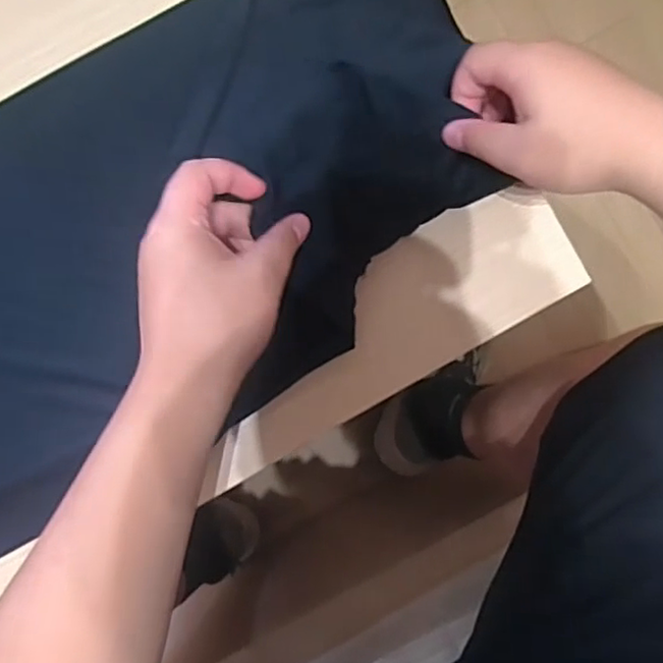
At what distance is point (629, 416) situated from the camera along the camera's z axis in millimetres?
427

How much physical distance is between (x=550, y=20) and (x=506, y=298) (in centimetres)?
67.1

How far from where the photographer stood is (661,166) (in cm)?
31.0

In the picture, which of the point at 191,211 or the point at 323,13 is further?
the point at 323,13

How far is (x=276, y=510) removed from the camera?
3.075ft

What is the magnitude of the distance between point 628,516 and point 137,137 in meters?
0.398

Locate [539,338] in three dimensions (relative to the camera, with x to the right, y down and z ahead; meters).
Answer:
(0.298, 0.008, 0.938)

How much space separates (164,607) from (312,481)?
657 mm

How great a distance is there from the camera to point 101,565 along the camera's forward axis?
281mm

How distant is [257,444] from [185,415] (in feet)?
0.459

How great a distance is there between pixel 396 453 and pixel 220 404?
0.565m

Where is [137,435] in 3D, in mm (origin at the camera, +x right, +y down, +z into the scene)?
(-91, 48, 298)

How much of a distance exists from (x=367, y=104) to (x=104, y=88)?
0.173m

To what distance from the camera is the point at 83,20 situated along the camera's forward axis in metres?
0.420

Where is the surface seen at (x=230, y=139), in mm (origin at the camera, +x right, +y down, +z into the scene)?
(-66, -125, 413)

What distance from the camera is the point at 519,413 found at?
1.867 feet

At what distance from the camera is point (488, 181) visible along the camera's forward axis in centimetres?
40.6

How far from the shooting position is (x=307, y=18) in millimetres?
412

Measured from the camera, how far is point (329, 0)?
41.4cm
